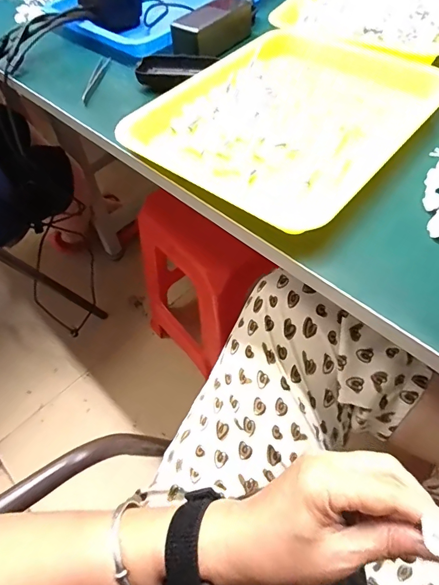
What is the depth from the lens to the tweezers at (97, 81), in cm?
57.2
